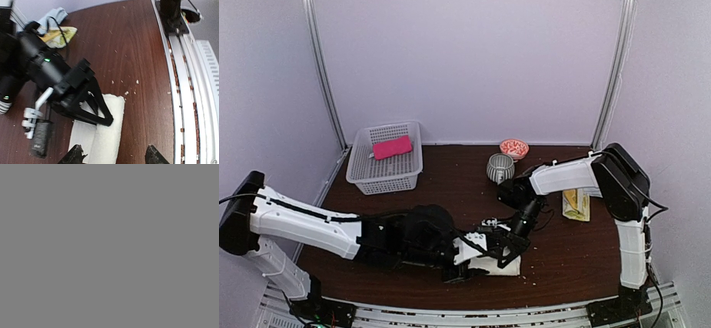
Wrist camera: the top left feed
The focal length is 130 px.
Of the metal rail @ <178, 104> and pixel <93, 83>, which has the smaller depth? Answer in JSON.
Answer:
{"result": "pixel <93, 83>"}
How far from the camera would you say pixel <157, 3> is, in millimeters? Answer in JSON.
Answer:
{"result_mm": 389}
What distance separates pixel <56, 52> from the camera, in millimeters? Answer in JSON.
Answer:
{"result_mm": 185}
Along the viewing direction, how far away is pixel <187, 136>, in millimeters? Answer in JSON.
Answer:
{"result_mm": 187}
